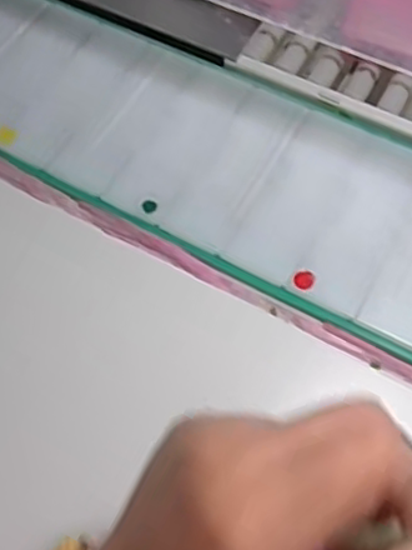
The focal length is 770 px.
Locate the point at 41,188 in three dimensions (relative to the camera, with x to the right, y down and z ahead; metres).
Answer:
(-0.092, -0.050, 0.433)

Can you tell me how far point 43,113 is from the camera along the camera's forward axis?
1.478 ft

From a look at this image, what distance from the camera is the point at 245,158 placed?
0.43m

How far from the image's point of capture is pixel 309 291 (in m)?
0.40

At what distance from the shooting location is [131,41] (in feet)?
1.57

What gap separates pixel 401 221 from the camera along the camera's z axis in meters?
0.41

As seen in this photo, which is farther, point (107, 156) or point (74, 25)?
point (74, 25)

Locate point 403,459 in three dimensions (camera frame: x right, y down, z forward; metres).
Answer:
(0.055, 0.050, 0.220)

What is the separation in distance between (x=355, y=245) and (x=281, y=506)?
0.707ft

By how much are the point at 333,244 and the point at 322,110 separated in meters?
0.09

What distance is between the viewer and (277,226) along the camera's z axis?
410 mm

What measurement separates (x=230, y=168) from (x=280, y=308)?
0.09m

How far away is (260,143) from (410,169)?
86 millimetres

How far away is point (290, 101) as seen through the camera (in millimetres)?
452

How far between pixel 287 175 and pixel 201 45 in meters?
0.12

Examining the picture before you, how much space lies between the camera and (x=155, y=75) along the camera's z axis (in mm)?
463

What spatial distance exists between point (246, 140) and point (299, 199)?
5.0cm

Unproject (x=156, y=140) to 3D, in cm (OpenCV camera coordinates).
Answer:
(-2.9, -7.9, 44.0)

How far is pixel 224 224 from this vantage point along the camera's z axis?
414mm
